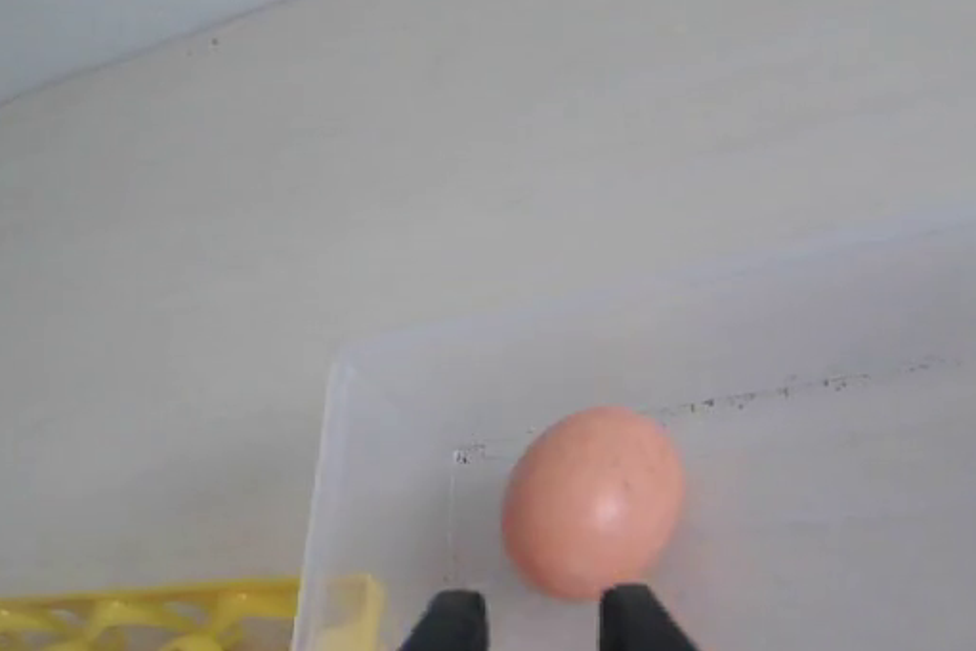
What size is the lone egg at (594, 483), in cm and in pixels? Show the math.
Physical span ≈ 4.8 cm
Endpoints: (594, 407), (594, 598)
Apparent span = 598 − 407 = 191 px
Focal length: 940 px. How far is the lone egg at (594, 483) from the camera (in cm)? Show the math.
Depth = focal length × physical span / apparent span = 940 × 4.8 / 191 = 23.6 cm
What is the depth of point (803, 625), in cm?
23.7
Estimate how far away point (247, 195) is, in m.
0.398
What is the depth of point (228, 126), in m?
0.424
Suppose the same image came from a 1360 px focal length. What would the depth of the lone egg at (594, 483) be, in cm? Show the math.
Depth = focal length × physical span / apparent span = 1360 × 4.8 / 191 = 34.2 cm
